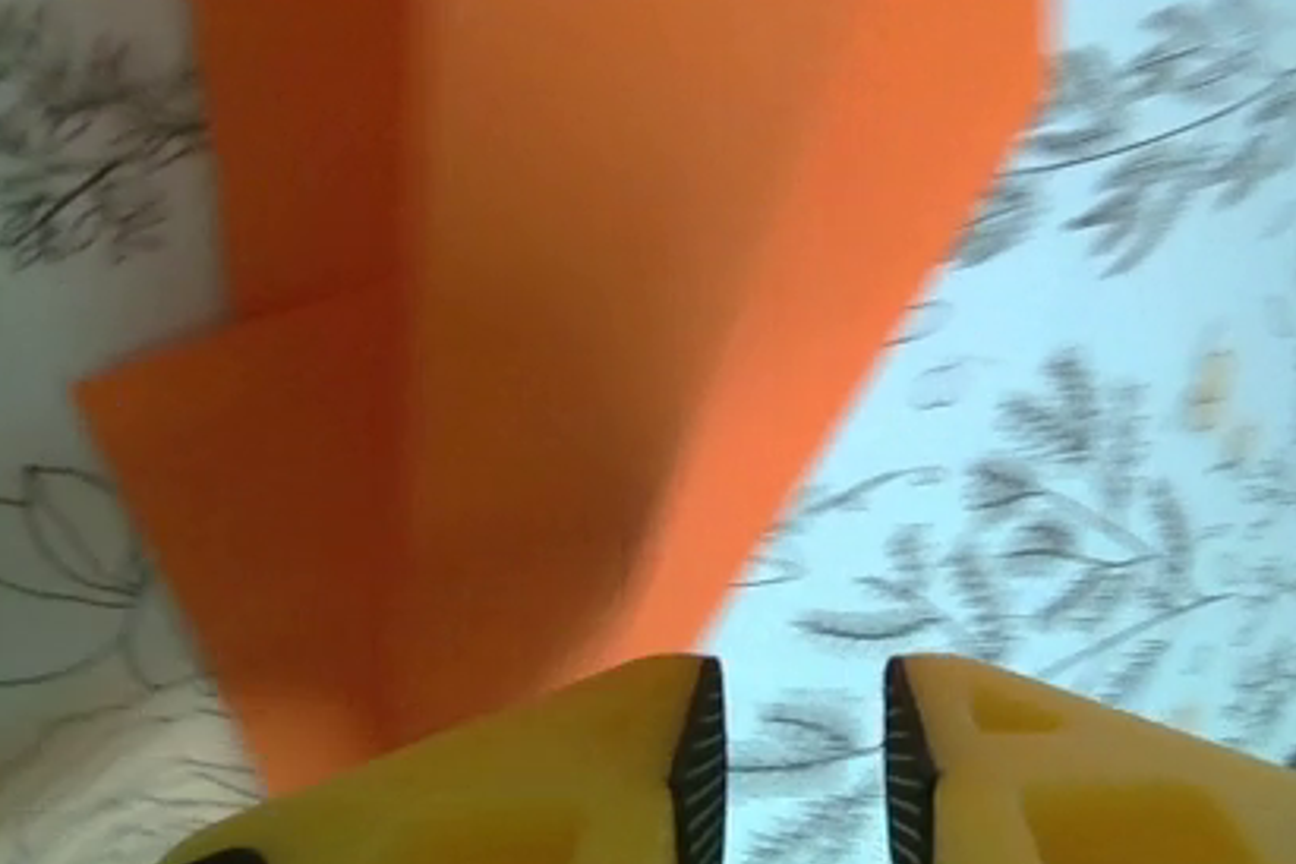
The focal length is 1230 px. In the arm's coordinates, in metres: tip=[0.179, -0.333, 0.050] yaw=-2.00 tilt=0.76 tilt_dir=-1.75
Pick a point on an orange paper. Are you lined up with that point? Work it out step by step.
Orange paper: pixel (685, 83)
Going straight down, the gripper lands at: (560, 545)
Gap right in the image ≈ 0.017 m
Gap up in the image ≈ 0.043 m
Image right, in the arm's axes = (cos(yaw), sin(yaw)) = (cos(-2.00), sin(-2.00)) = (-0.416, -0.909)
Image up, in the arm's axes = (-sin(yaw), cos(yaw)) = (0.909, -0.416)
Move = gap right * image right + gap up * image up = 0.017 * (-0.416, -0.909) + 0.043 * (0.909, -0.416) = (0.032, -0.033) m
New position = tip + move = (0.179, -0.333) + (0.032, -0.033) = (0.211, -0.366) m
Distance to move = sqrt(0.032^2 + (-0.033)^2) = 0.046 m
Lined up (within 0.02 m)? 0.046 >= 0.02, so no
